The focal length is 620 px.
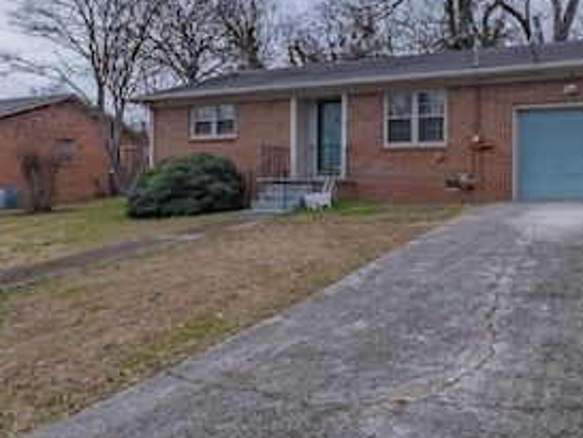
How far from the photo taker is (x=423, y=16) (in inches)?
965

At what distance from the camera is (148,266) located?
26.6ft

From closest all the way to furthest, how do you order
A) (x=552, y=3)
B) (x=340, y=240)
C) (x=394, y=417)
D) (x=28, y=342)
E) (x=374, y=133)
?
(x=394, y=417), (x=28, y=342), (x=340, y=240), (x=374, y=133), (x=552, y=3)

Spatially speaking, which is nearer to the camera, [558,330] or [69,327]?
[558,330]

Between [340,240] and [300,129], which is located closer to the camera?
[340,240]

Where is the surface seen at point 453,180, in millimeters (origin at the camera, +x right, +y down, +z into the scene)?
(3347, -791, 12268)

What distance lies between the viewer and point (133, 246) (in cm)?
974

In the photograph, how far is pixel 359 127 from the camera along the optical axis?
13571 mm

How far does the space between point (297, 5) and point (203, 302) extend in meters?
23.6

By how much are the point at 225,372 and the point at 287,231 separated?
5.65 metres

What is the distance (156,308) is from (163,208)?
800 cm

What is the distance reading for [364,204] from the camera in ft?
43.3

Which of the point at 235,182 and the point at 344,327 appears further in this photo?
the point at 235,182

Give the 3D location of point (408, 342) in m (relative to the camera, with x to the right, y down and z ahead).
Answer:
(0.86, 0.89, 4.43)

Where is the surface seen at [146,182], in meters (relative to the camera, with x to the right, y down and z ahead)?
(-3.03, -0.82, 14.12)

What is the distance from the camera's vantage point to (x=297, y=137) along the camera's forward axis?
14.4 meters

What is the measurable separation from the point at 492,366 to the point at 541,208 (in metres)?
6.93

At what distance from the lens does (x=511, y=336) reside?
429cm

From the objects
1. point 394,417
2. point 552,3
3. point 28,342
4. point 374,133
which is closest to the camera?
point 394,417

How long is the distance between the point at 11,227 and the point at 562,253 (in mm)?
11964

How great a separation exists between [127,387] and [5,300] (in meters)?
3.33

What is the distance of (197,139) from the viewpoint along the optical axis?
1605 centimetres

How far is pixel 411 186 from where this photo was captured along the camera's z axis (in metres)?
12.9
